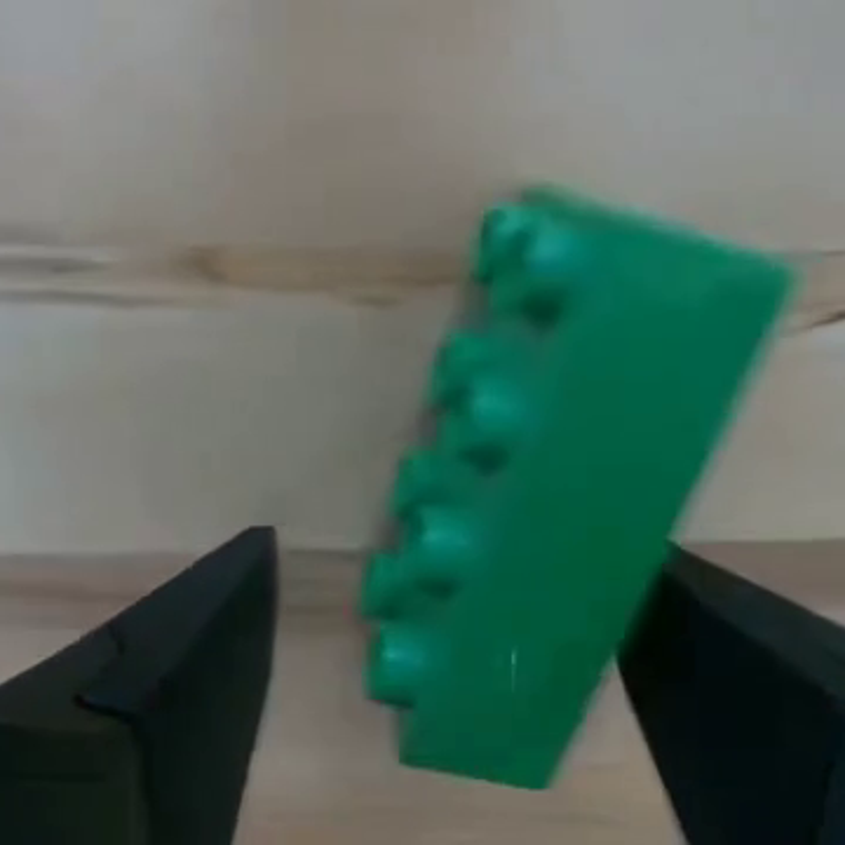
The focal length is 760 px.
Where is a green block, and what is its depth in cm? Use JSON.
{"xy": [592, 364], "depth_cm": 7.3}
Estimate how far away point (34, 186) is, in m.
0.095
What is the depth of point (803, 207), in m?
0.102
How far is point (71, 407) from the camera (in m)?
0.107
